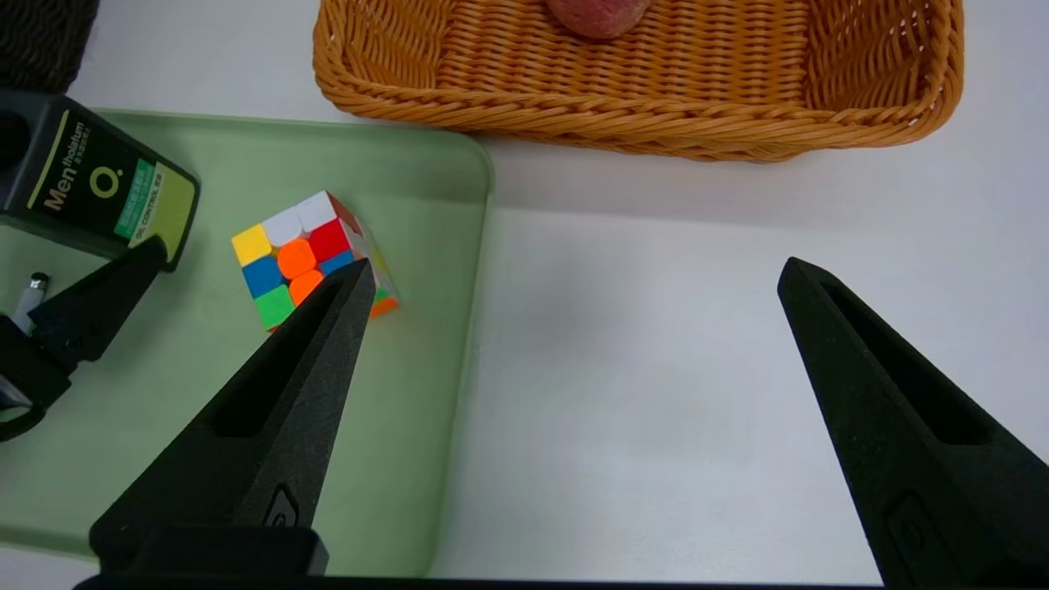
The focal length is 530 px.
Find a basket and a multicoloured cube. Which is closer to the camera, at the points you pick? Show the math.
Basket: pixel (763, 80), depth ≈ 31.6 cm
Multicoloured cube: pixel (311, 238), depth ≈ 26.5 cm
Compare the depths: 26.5 < 31.6
Closer to the camera: multicoloured cube
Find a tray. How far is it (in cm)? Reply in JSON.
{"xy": [410, 174], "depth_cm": 33.1}
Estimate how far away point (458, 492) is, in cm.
28.8
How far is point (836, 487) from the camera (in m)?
0.272
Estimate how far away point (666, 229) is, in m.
0.313
